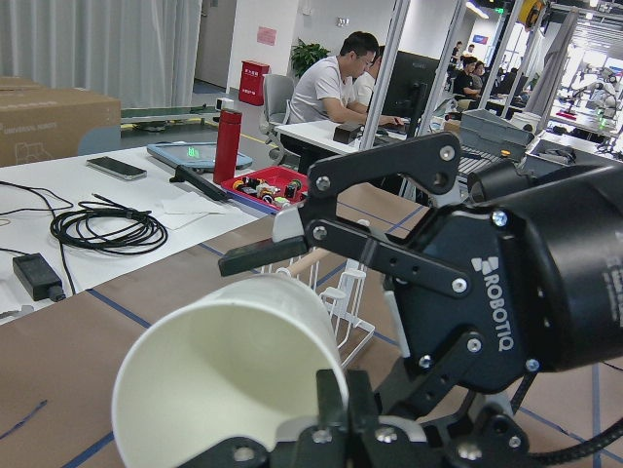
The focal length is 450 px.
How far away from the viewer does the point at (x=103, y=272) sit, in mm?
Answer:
859 millimeters
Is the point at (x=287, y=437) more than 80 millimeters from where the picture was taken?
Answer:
yes
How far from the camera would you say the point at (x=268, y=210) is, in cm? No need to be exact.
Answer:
124 centimeters
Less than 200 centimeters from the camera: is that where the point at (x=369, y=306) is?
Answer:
yes
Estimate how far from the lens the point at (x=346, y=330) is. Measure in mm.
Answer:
726 millimeters
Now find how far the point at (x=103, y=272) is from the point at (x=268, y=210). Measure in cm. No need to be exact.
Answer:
49 centimeters
